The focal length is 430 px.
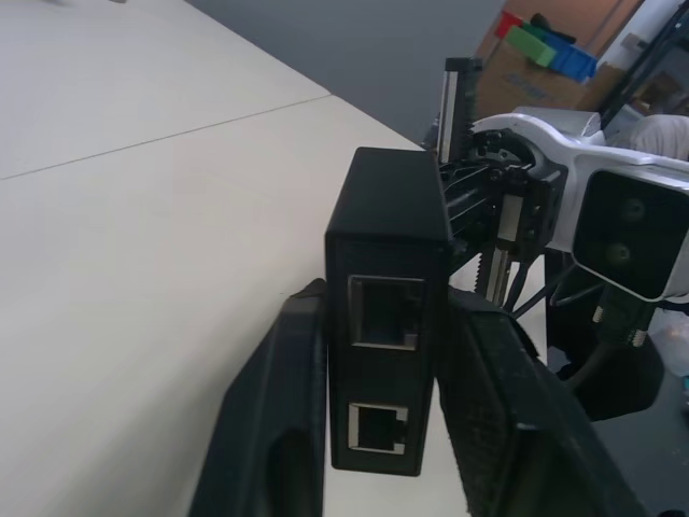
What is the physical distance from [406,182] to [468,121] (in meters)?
0.09

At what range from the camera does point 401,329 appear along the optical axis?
0.08m

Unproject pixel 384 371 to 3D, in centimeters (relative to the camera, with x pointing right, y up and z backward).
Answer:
(0.8, -2.2, -8.3)

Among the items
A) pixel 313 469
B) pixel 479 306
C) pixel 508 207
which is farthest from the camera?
pixel 508 207

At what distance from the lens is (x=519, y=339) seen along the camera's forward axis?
0.234 feet

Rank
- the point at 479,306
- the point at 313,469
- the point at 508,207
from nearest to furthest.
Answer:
the point at 313,469, the point at 479,306, the point at 508,207

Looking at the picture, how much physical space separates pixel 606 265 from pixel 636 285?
0.48 inches

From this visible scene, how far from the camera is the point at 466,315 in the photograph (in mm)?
78

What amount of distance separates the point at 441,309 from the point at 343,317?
0.02 m

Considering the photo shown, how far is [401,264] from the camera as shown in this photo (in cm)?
7.5

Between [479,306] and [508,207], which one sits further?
[508,207]

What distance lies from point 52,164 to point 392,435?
30.7 centimetres

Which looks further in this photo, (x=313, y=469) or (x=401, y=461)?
(x=401, y=461)

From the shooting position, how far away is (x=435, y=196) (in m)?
0.09

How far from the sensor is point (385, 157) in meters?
0.11

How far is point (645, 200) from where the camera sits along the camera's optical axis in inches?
5.61

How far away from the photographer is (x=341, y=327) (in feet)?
0.27

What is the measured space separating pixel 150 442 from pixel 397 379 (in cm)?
15.3

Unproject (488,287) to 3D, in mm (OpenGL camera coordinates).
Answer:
(64, -12, -188)

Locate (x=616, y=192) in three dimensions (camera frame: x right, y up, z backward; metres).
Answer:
(0.096, 0.024, -0.148)

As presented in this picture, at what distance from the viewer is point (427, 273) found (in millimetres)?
74

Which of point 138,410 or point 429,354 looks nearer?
point 429,354

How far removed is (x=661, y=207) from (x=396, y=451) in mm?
122
